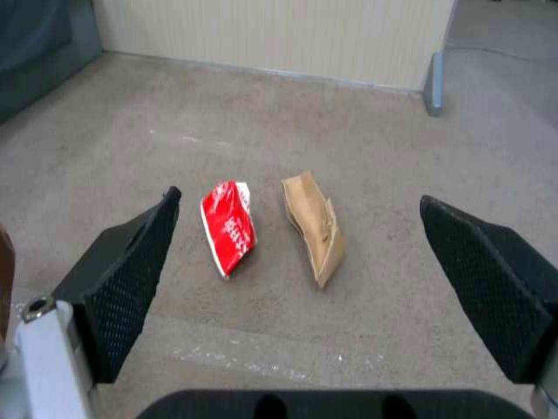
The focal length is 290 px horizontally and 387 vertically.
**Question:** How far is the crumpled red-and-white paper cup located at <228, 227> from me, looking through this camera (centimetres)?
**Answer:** 51.5

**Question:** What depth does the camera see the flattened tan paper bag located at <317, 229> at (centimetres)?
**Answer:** 52.2

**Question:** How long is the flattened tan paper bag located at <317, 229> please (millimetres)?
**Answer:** 186

